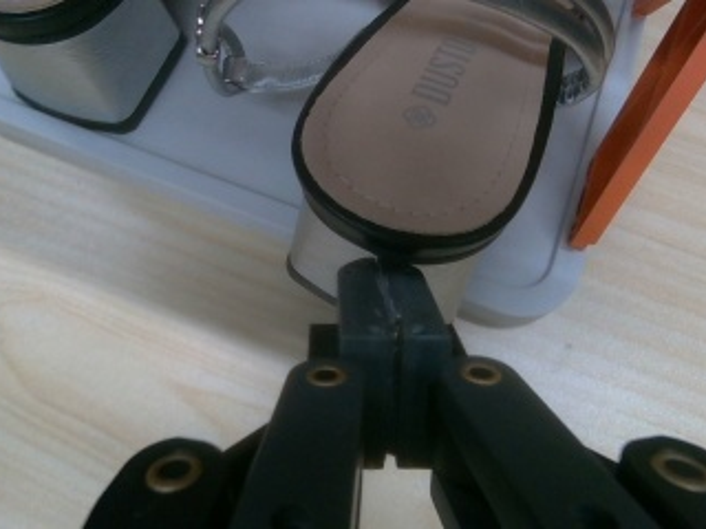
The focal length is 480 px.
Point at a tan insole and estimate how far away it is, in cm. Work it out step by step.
Position in the image: (422, 120)
Opposite edges: (336, 75), (529, 157)
Size in pixels = √((529 − 336)² + (157 − 75)²) = 210 px
Actual size ≈ 4.3 cm
Depth = focal length × actual size / size in pixels = 480 × 4.3 / 210 = 9.8 cm
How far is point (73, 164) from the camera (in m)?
0.183
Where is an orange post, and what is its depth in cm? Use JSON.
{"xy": [685, 38], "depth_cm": 13.3}
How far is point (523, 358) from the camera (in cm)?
16.1
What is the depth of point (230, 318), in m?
0.165
